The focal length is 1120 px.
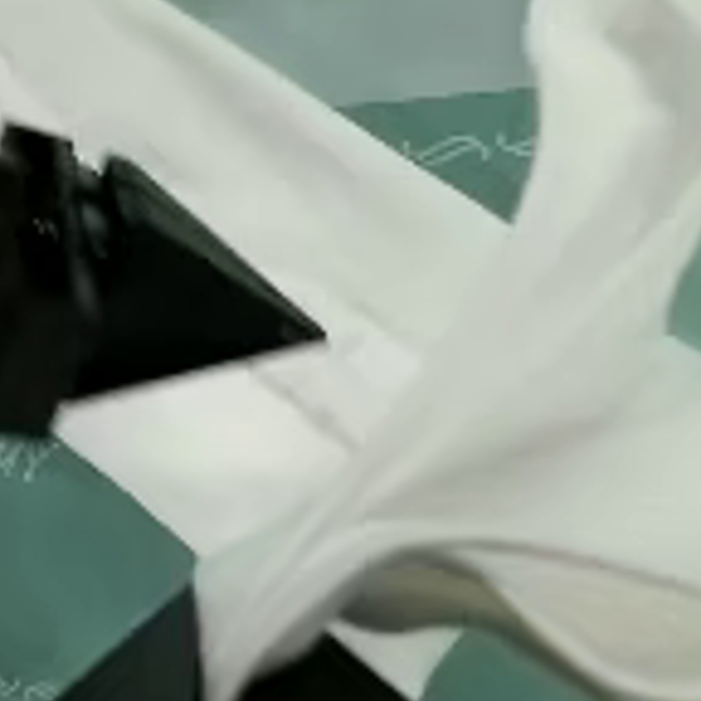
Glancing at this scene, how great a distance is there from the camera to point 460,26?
411 mm

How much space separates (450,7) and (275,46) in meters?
0.070

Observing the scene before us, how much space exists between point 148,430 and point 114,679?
0.314m

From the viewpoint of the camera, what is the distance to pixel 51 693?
488mm

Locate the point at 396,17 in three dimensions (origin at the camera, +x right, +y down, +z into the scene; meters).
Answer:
(0.016, -0.123, 0.421)

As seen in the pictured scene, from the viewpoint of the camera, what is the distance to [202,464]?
17.49 inches

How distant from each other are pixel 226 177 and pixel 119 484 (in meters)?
0.140

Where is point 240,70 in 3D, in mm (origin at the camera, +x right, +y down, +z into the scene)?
(-43, -109, 438)

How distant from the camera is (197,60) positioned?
443 mm

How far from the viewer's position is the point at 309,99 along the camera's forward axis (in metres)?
0.429

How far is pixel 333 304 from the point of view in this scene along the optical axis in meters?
0.419

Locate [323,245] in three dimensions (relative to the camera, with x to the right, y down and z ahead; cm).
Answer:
(-1.0, -3.9, 42.2)

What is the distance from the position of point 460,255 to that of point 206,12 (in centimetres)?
15.0

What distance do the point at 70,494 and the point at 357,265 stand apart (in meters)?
0.172

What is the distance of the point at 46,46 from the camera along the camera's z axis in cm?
46.6

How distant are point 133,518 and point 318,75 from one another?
0.198 metres

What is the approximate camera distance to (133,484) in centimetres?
46.2

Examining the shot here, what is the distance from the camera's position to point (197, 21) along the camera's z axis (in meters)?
0.452
